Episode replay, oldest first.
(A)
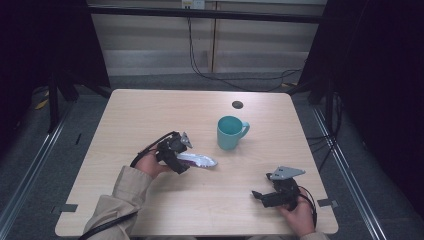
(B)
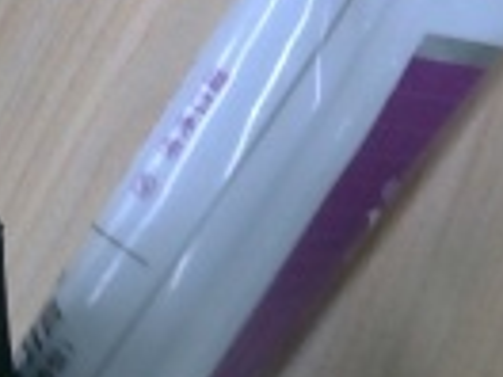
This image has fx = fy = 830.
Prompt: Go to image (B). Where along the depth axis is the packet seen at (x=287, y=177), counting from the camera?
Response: Approximately 127 millimeters.

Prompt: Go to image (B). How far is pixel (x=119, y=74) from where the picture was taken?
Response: 141 millimeters.

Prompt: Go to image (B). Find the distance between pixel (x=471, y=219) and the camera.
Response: That's 133 millimeters.

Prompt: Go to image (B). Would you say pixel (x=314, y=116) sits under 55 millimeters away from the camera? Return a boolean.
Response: false

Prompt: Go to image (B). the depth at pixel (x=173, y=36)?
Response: Close to 141 millimeters.

